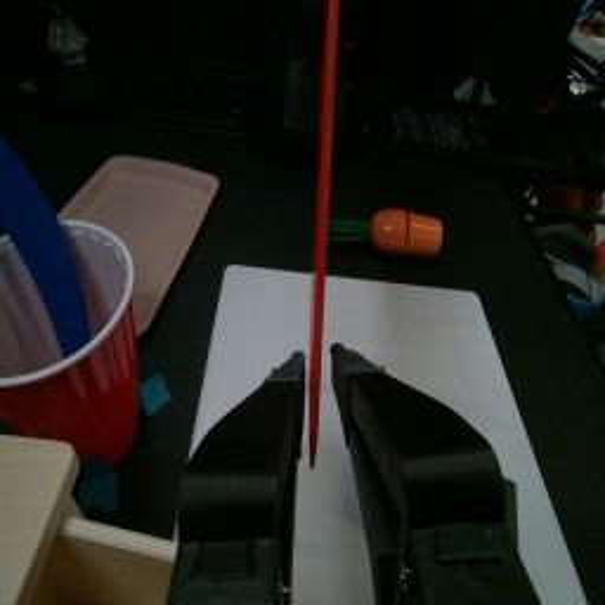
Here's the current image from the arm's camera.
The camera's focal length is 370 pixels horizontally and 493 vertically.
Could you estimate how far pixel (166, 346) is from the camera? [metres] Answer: 0.350 metres
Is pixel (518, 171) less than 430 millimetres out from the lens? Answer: no
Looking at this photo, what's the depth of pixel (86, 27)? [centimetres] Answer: 70.3 centimetres
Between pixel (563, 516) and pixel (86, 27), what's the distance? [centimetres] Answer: 93.0 centimetres
